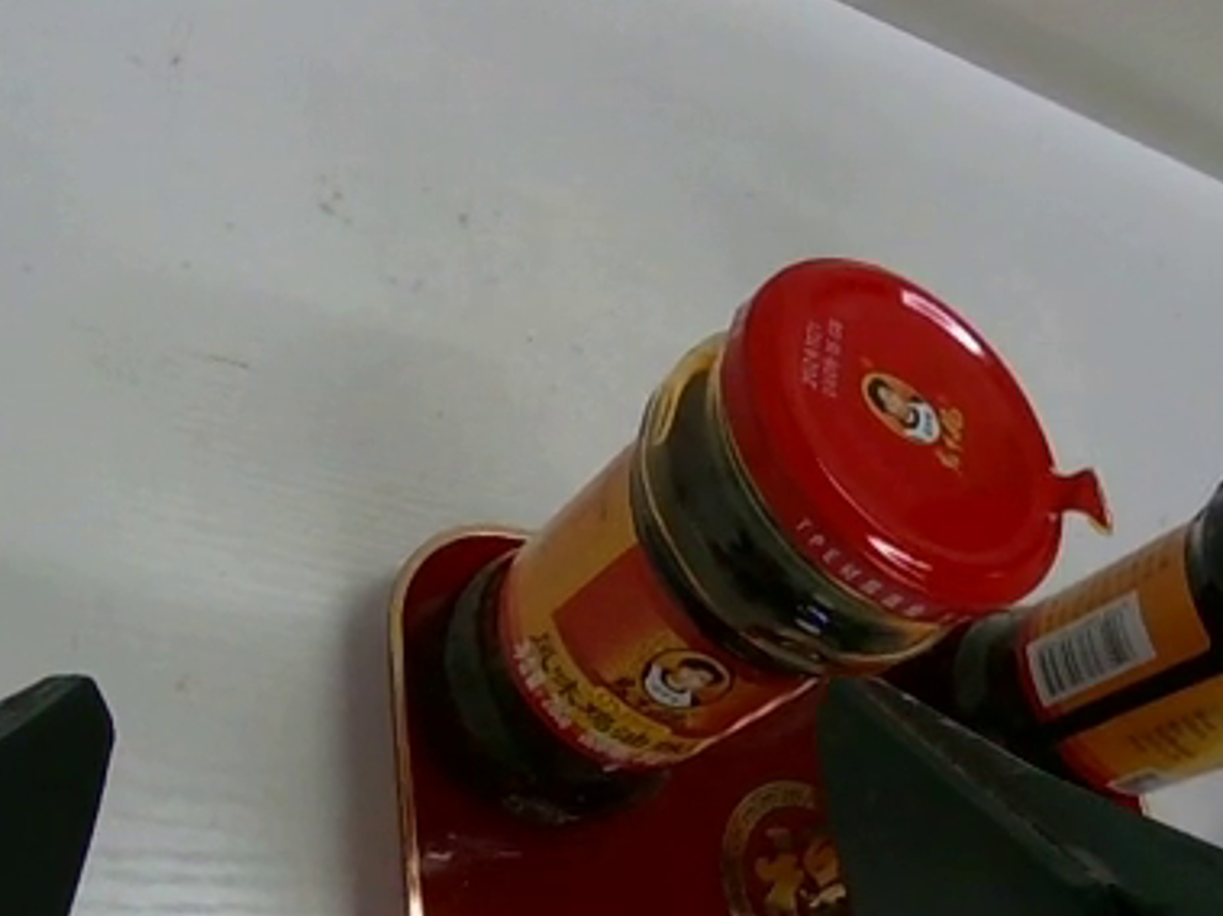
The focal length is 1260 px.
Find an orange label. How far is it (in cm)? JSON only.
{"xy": [617, 669], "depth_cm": 23.4}
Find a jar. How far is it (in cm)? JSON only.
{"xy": [837, 485], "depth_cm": 18.6}
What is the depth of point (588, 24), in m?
0.456
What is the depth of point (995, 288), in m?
0.504
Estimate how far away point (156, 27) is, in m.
0.357
